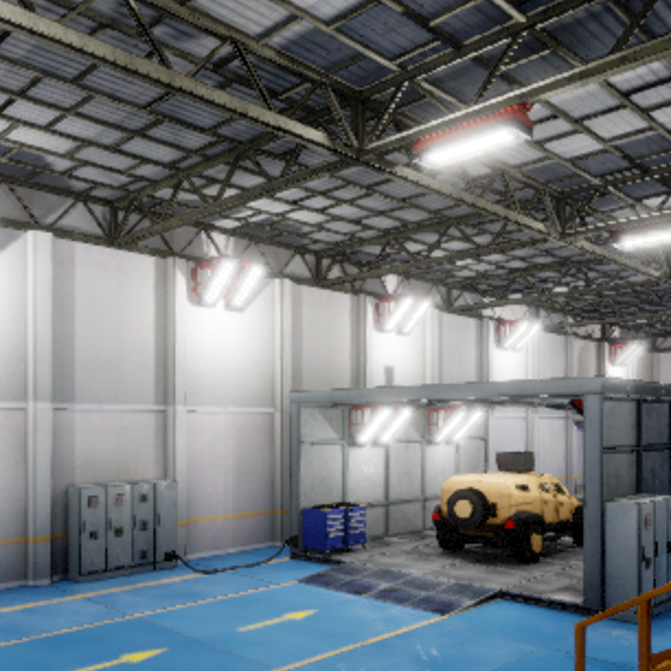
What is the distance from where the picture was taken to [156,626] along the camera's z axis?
1170 centimetres

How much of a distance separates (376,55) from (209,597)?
410 inches

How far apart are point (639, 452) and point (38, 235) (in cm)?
1366

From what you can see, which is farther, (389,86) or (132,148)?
(132,148)

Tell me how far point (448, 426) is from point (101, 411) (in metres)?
11.5

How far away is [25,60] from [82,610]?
31.7 ft

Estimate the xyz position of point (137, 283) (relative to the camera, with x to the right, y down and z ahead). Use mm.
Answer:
(-5134, -1250, 17564)

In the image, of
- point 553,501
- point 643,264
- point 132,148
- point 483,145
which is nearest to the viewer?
point 483,145

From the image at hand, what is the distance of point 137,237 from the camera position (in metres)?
16.4

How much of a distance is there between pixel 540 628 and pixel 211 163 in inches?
431

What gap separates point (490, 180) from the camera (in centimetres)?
1586

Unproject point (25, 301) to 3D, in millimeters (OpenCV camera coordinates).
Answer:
(-7054, -745, 15153)

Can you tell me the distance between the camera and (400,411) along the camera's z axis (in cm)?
2064

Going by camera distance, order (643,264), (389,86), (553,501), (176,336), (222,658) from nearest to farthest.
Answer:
(222,658)
(389,86)
(176,336)
(553,501)
(643,264)

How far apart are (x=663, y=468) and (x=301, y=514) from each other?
8.51 metres

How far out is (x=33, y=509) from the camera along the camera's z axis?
14.5 m

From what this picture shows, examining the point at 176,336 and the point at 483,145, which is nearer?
the point at 483,145

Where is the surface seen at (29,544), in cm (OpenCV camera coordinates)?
(-686, 468, 1436)

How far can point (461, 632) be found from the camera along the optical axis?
39.9 ft

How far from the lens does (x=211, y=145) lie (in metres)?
14.2

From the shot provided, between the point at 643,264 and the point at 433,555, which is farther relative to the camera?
the point at 643,264

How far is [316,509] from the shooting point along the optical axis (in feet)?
59.7

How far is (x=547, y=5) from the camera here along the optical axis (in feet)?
34.4
